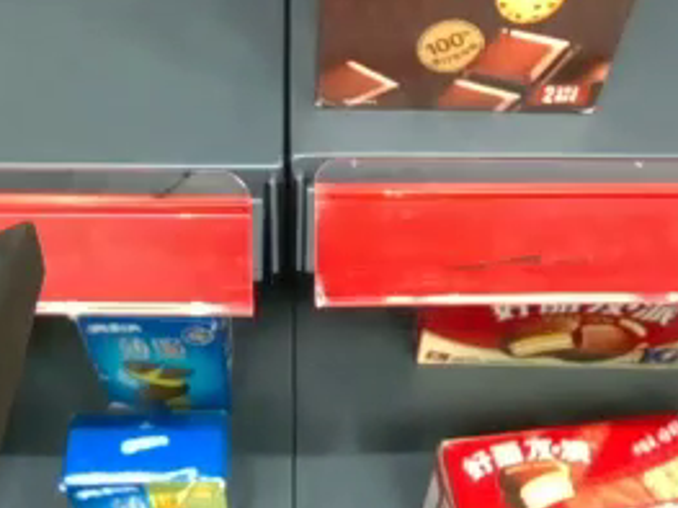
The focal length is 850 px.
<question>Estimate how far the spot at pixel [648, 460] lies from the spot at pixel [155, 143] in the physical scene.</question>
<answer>39.8 cm</answer>
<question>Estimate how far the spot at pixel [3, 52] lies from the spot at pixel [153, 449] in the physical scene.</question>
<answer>27.9 cm</answer>
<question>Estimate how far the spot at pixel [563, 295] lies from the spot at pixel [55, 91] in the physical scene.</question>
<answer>17.9 cm</answer>
